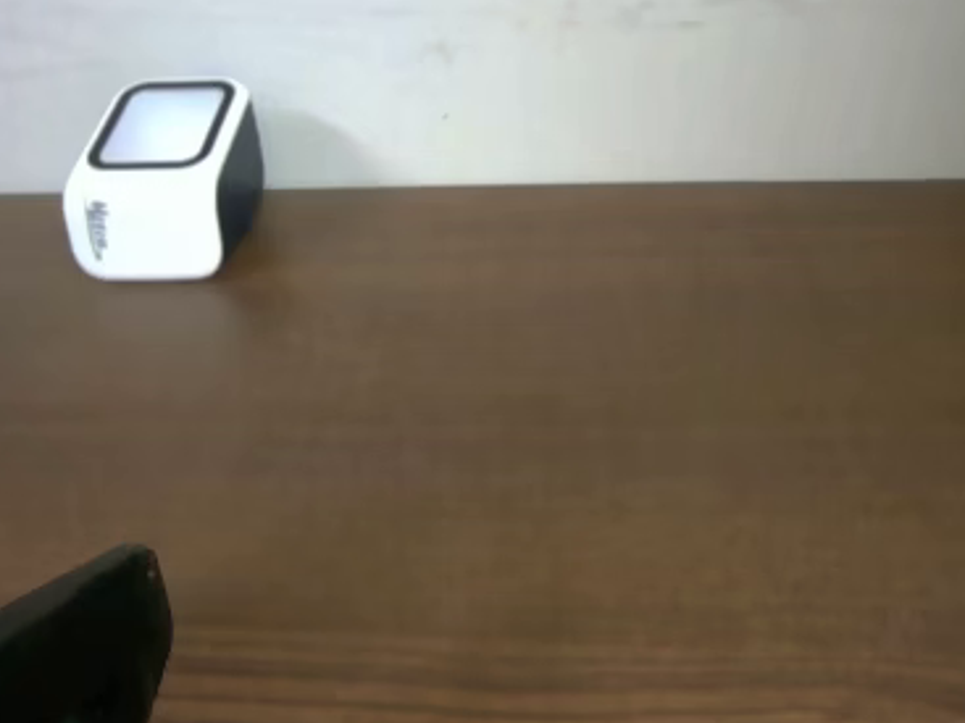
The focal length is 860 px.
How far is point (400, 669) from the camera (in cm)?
27.9
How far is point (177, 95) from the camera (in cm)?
54.5
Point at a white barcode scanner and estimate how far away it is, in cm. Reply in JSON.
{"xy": [164, 180], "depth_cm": 49.2}
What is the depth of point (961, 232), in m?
0.555
